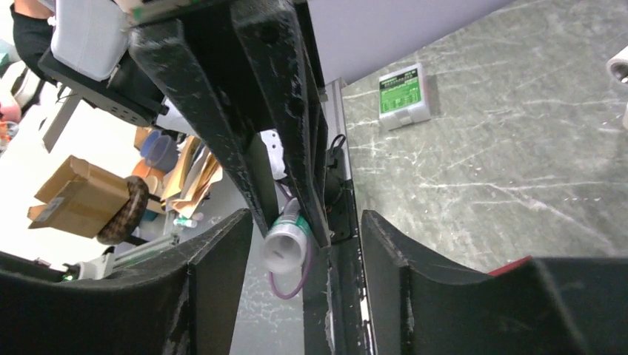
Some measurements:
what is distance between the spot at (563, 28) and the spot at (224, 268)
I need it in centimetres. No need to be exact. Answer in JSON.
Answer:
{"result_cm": 65}
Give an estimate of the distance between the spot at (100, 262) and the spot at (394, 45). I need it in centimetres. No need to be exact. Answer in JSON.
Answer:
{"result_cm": 98}
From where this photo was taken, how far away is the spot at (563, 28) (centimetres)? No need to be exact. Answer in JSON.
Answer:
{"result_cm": 52}
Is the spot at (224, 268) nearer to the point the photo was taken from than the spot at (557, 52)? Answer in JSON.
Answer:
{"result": true}
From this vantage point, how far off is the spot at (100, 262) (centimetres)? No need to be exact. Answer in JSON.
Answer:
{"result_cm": 92}
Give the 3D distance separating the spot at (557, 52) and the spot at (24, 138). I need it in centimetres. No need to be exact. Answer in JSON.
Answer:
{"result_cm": 294}
